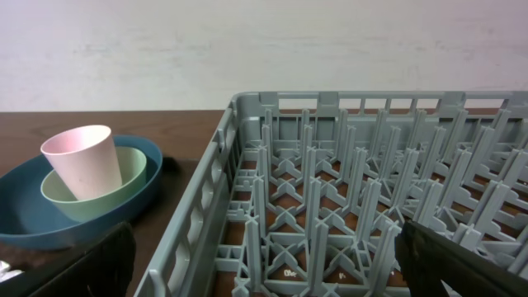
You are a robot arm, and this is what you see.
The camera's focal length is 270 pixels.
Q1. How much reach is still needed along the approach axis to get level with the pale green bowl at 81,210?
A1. 16 centimetres.

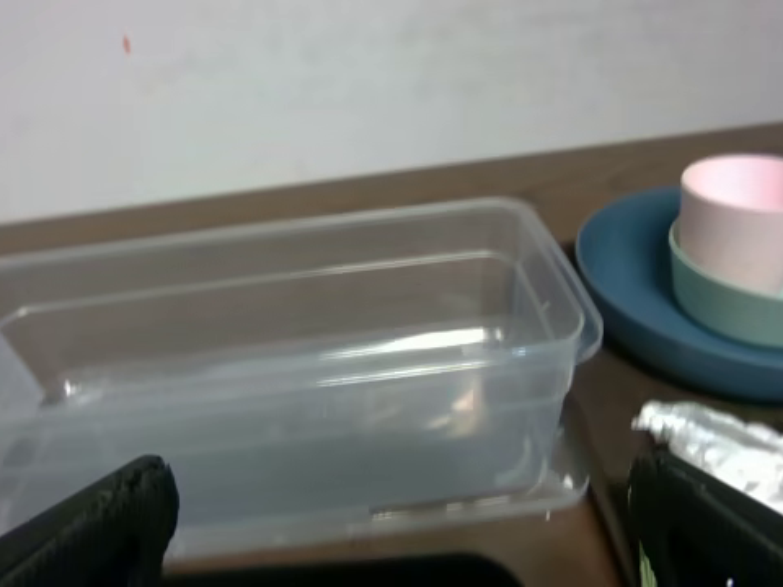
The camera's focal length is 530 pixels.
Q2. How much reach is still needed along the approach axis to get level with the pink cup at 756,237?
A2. 20 centimetres.

